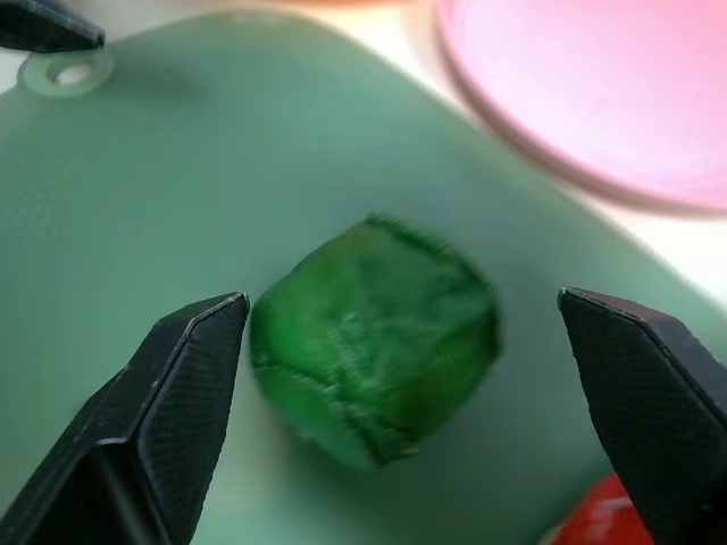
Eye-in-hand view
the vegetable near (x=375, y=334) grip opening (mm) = 54
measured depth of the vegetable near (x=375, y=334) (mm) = 91
